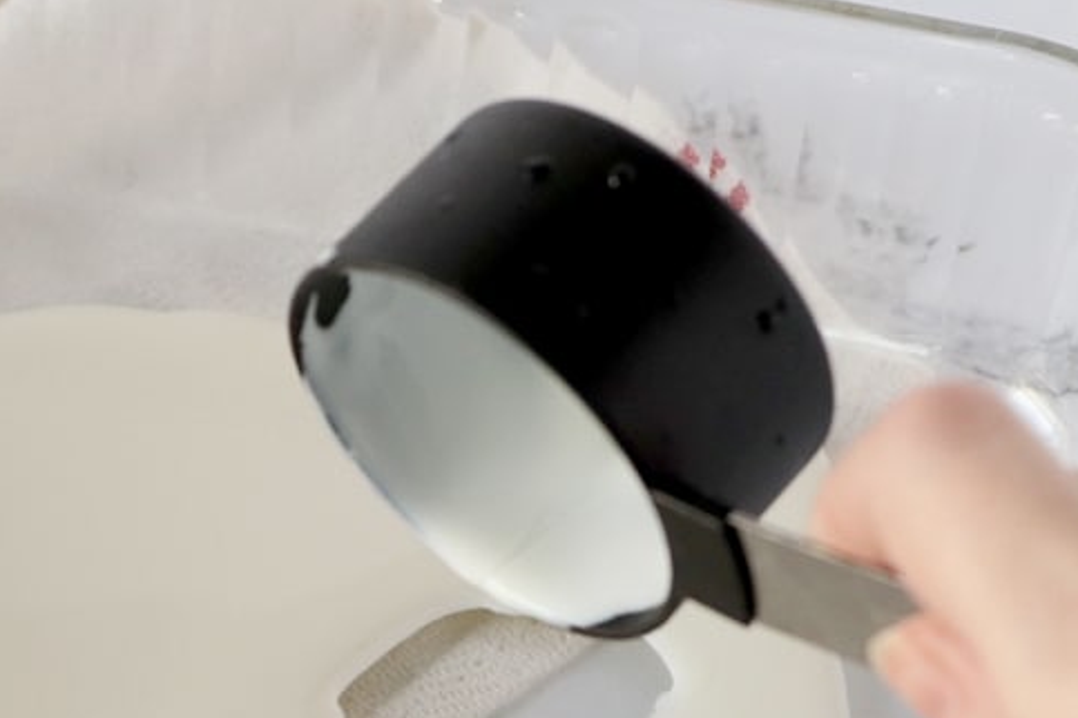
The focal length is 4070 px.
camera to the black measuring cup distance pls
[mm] 413 millimetres
